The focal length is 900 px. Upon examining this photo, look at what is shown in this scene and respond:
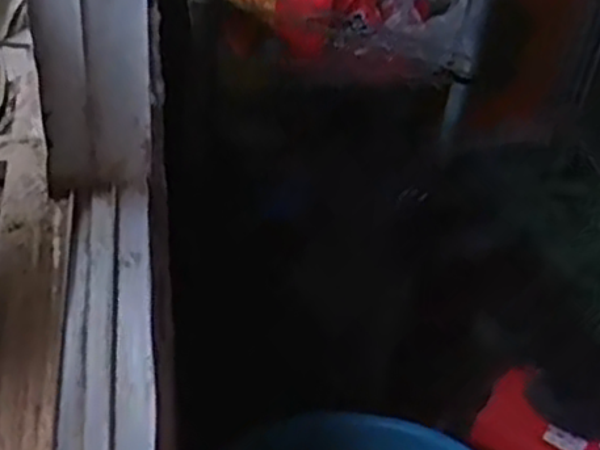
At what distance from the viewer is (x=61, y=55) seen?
0.621m

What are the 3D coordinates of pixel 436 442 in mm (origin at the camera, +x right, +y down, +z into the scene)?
(169, 272, 1152)

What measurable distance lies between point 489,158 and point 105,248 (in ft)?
2.598

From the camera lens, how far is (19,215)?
26.64 inches

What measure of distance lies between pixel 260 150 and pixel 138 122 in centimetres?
42.2

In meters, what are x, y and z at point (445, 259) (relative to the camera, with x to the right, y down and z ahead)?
(0.188, 0.044, 1.195)

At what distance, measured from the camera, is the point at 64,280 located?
63.7 cm

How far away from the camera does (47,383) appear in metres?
0.571

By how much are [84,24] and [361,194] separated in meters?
0.582

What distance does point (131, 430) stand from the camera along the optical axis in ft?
1.770

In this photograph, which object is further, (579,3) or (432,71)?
(579,3)

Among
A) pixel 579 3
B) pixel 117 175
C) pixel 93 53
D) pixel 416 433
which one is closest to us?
pixel 93 53

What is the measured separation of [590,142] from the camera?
1862 mm

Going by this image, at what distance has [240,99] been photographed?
3.412 ft

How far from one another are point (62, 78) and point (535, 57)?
4.677 ft

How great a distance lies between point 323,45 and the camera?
1010 millimetres

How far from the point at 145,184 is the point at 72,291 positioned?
0.113 metres

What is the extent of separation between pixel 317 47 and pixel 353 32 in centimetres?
4.4

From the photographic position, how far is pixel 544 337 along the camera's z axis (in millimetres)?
1230

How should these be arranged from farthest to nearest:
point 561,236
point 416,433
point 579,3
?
point 579,3 → point 561,236 → point 416,433

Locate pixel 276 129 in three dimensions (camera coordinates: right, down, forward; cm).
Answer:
(-2.8, -11.3, 106.6)

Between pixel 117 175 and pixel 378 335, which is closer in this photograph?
pixel 117 175

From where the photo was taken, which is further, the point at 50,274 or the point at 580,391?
the point at 580,391
